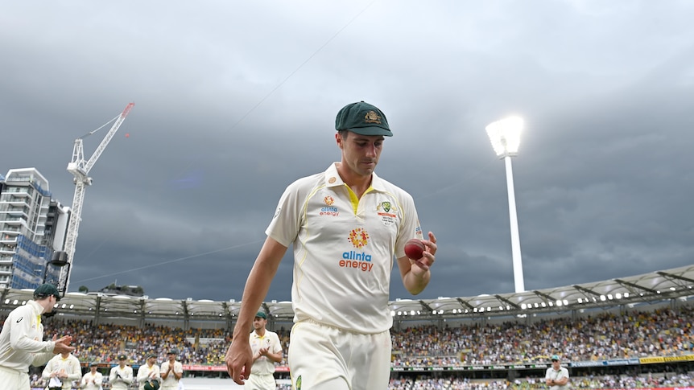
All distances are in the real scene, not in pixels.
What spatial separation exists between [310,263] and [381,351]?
29.6 inches

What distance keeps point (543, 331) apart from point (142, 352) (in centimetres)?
3466

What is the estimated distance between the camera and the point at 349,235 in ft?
11.5

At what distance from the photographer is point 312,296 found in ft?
11.3

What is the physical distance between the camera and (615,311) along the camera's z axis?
4122 cm

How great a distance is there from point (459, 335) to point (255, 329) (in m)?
39.6

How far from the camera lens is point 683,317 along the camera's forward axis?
3600 cm

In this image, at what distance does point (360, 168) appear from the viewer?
356cm

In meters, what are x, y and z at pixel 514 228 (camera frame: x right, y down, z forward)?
(18.90, 3.83, 58.09)

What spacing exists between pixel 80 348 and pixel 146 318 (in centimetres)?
708

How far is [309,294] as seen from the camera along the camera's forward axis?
11.4 ft

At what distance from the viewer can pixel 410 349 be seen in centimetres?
4553

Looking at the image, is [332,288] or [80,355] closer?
[332,288]

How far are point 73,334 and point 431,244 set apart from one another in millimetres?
52417

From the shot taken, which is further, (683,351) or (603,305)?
(603,305)

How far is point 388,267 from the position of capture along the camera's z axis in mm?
3678

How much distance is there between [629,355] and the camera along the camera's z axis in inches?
1351

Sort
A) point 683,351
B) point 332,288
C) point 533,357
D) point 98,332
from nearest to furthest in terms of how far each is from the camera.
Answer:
point 332,288
point 683,351
point 533,357
point 98,332

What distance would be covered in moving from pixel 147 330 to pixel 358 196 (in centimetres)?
5132

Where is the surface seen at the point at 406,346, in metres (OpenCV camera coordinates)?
(5.32, 13.69, 46.19)

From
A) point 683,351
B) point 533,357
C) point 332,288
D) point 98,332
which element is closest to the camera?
point 332,288

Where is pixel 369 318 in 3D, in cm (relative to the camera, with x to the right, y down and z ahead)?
(15, 82, 340)

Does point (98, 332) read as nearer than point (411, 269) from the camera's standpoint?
No
